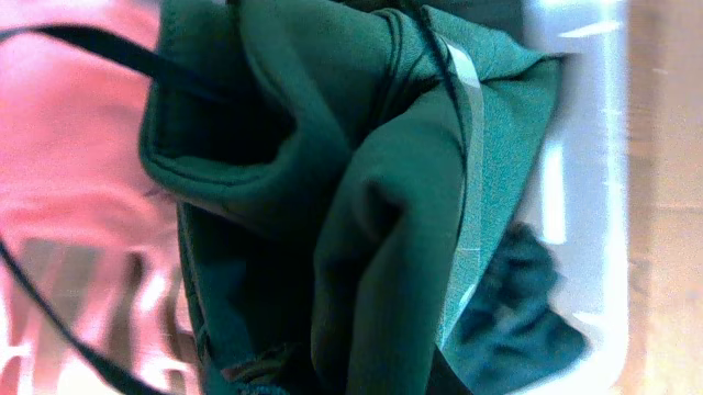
Quick one: point (x=539, y=254) or point (x=101, y=108), which is farther out from the camera?

Point (x=539, y=254)

Which one is less deep in the scene, point (x=142, y=345) or point (x=638, y=102)?

Point (x=142, y=345)

Which lies at a shorter distance from the camera: point (x=174, y=177) or point (x=99, y=171)?

Point (x=174, y=177)

Depth reading at point (x=602, y=233)? In inches, please.

10.2 inches

How much distance lies between point (x=99, y=171) and point (x=142, y=345), point to point? In inches, please.

3.9 inches

